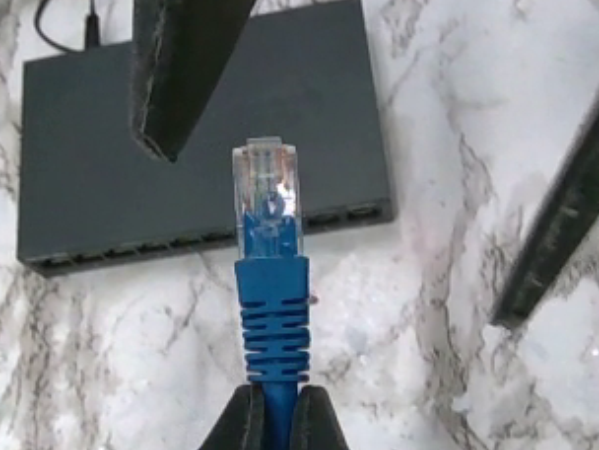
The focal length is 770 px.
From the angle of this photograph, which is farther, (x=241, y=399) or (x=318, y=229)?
(x=318, y=229)

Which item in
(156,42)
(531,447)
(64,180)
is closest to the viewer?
(156,42)

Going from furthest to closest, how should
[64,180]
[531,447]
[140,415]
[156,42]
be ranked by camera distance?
[64,180], [140,415], [531,447], [156,42]

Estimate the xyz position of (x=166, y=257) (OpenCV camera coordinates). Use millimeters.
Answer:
(-58, 15, 342)

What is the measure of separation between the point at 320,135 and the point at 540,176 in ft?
0.308

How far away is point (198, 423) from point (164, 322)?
4.7 cm

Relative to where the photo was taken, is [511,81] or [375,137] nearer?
[375,137]

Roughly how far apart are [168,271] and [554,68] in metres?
0.191

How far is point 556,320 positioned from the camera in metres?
0.300

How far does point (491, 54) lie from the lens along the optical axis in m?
0.353

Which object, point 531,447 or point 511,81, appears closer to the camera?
point 531,447

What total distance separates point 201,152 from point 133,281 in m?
0.064

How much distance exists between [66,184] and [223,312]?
0.088 meters

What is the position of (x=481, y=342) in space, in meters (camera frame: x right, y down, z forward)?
(0.072, 0.047, 0.302)

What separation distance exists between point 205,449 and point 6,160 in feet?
1.008

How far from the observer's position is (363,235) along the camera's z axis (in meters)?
0.329

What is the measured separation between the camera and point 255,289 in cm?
13.6

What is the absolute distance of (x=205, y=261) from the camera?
33.8 cm

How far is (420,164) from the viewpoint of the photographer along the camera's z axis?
0.337 m

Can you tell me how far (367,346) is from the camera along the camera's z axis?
31.0 centimetres

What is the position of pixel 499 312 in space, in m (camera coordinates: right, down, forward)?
(0.033, 0.014, 0.125)

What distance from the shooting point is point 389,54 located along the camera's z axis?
1.190ft

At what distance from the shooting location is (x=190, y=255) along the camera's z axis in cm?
34.1
